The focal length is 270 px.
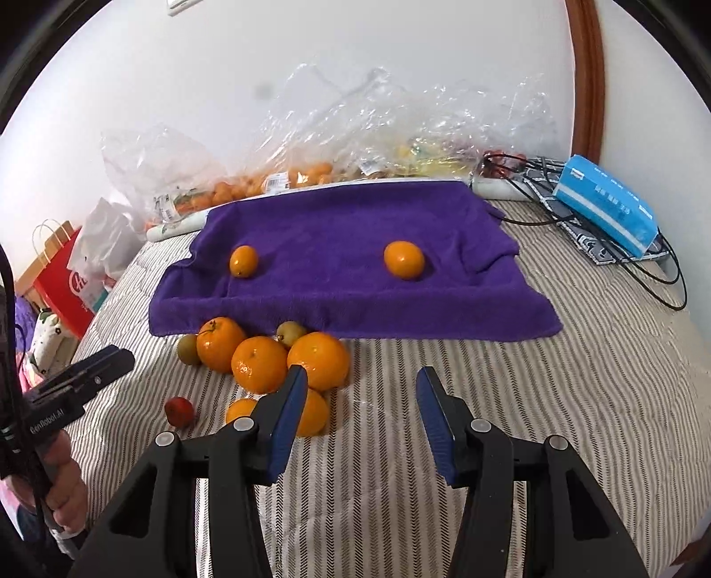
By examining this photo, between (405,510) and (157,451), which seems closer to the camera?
(157,451)

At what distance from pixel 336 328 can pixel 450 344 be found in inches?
3.42

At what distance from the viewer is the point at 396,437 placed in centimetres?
15.3

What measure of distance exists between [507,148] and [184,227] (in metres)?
0.563

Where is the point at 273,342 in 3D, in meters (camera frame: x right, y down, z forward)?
(-0.062, 0.027, 0.184)

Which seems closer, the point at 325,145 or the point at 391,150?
the point at 391,150

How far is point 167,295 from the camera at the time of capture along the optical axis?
225 millimetres

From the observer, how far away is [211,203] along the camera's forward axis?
421mm

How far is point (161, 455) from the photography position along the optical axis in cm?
5.3

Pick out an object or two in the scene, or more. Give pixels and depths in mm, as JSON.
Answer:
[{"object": "purple towel", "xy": [356, 231], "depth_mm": 309}, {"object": "small red fruit", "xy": [179, 410], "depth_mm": 158}, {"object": "striped bed", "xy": [578, 400], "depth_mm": 142}]

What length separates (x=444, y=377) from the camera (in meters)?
0.177

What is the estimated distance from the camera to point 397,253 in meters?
0.230

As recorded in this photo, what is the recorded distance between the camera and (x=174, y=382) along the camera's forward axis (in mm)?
196

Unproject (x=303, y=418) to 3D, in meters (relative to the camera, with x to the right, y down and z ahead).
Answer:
(-0.033, 0.067, 0.146)

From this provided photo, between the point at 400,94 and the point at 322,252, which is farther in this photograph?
the point at 400,94

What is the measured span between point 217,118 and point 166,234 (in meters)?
0.247

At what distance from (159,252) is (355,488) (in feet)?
1.551

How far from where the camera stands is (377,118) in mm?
368
